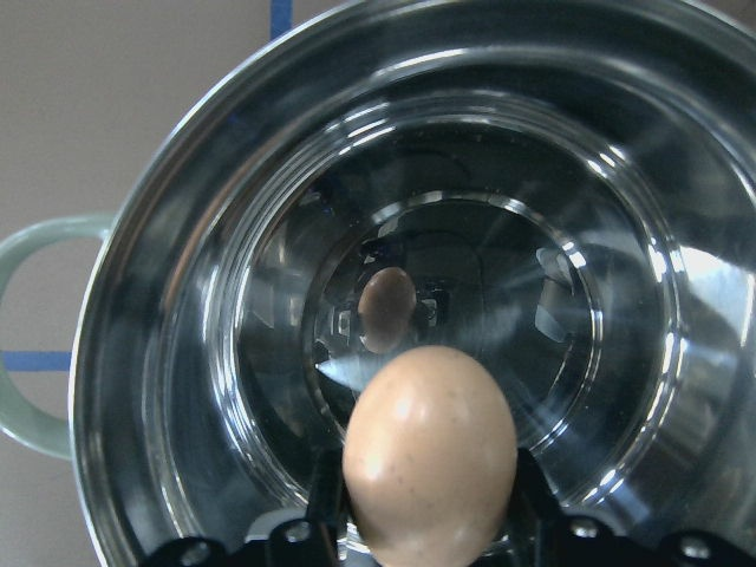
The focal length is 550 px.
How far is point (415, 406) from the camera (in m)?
0.127
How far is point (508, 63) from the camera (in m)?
0.166
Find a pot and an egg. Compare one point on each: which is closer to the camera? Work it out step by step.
Pot: at (547, 158), depth: about 21.5 cm
Egg: at (429, 466), depth: about 12.4 cm
Compare the depths: 12.4 < 21.5
Closer: egg
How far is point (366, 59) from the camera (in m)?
0.155
